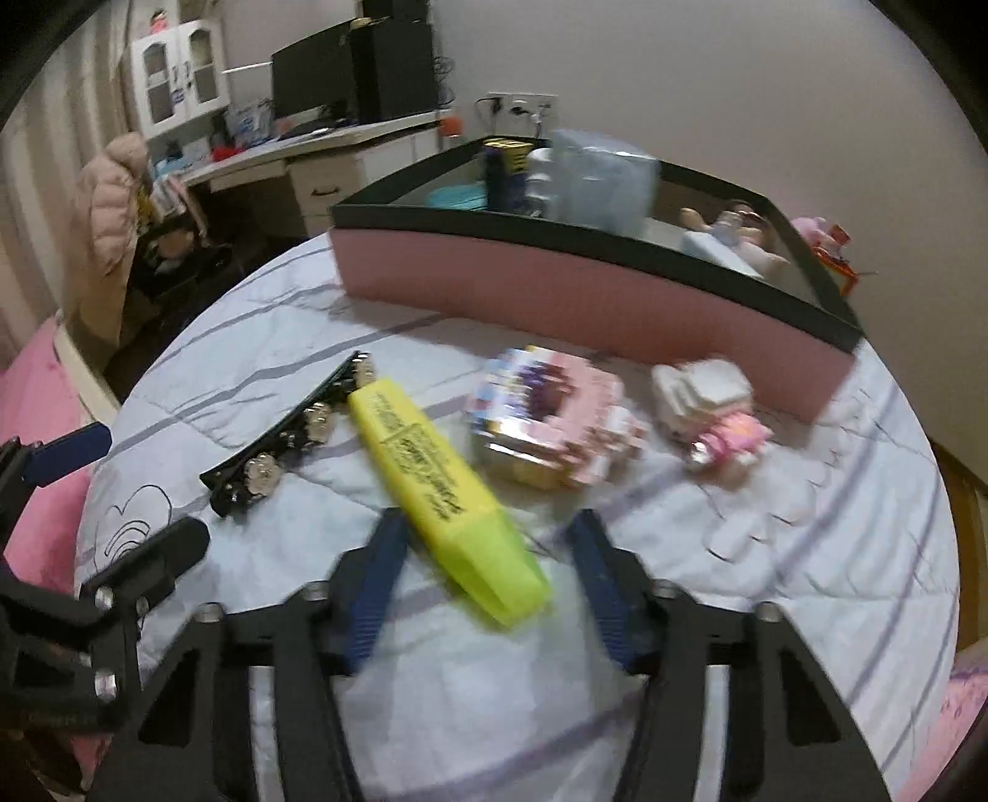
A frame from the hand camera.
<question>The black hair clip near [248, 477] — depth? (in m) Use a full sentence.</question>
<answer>The z-distance from the camera to the black hair clip near [248, 477] is 0.119m.</answer>
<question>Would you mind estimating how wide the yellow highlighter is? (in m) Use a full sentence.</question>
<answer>The real width of the yellow highlighter is roughly 0.024m.</answer>
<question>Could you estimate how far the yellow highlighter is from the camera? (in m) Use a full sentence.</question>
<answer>The range from the camera to the yellow highlighter is 0.107m.</answer>
